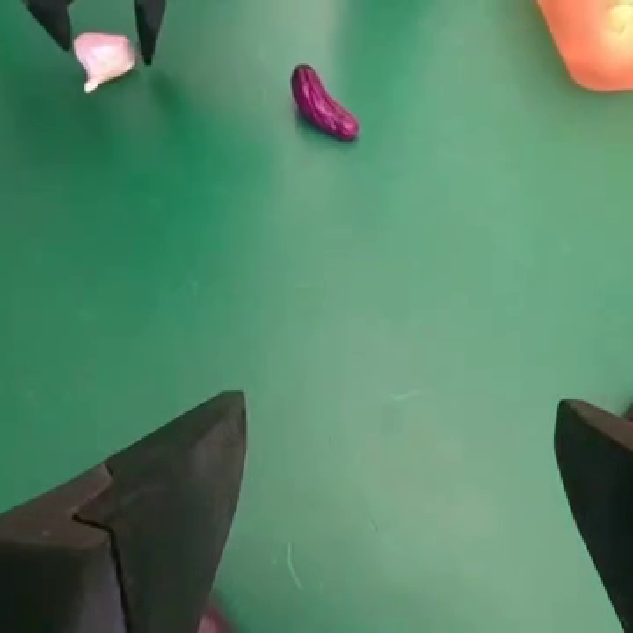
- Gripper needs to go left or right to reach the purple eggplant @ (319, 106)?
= left
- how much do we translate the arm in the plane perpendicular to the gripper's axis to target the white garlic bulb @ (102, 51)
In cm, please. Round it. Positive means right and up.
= (-17, +9)
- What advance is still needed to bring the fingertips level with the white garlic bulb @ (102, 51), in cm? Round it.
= 30
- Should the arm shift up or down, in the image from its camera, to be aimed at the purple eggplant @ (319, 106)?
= up
